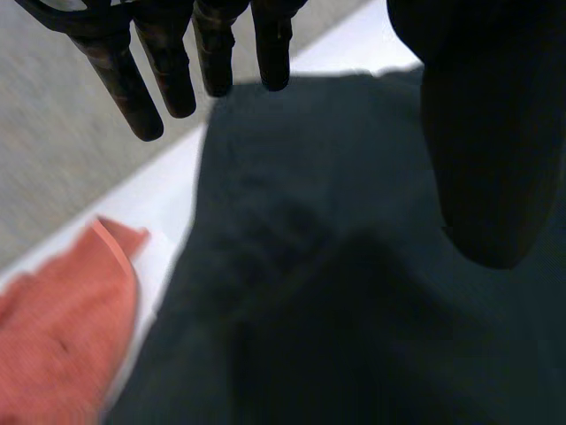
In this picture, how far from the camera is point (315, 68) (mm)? About 568 millimeters
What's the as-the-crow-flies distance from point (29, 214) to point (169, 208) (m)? About 0.309 meters
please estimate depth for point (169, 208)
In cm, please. About 41.8 centimeters
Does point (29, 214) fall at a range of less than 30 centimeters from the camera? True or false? False
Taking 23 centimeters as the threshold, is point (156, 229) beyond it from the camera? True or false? True
